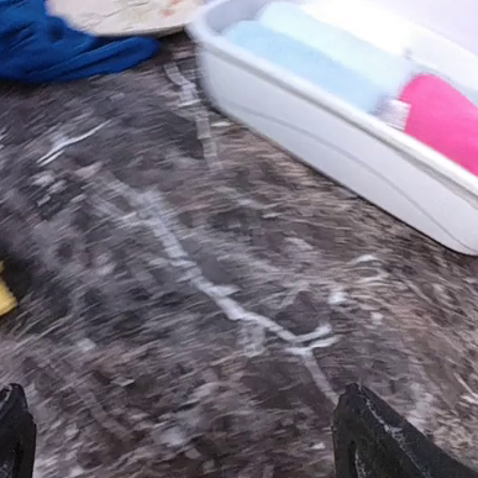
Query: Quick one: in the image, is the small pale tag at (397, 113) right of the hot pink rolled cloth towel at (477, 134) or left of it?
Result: Left.
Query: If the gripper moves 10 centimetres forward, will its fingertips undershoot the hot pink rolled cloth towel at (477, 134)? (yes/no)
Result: Yes.
